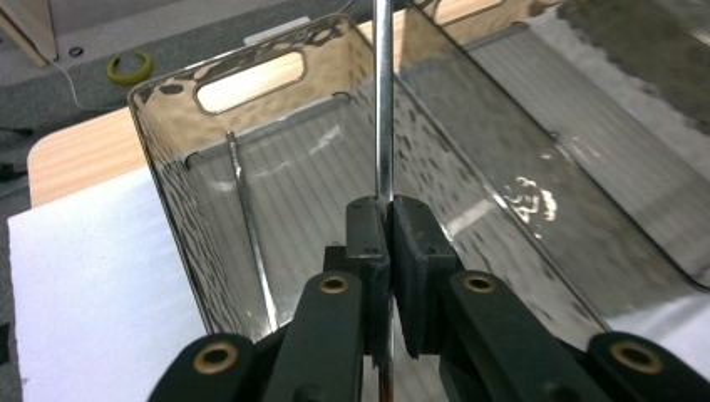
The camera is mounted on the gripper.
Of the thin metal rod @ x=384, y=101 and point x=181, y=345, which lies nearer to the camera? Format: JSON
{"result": "thin metal rod @ x=384, y=101"}
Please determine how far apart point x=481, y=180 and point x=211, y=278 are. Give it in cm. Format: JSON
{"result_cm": 15.7}
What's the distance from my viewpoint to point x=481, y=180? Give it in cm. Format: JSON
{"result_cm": 19.3}
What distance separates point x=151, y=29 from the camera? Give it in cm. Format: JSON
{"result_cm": 137.8}
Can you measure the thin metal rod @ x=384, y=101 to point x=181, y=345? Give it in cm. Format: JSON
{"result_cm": 21.0}
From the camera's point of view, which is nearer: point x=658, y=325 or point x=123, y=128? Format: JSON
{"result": "point x=658, y=325"}
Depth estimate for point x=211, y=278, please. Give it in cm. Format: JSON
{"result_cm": 20.2}
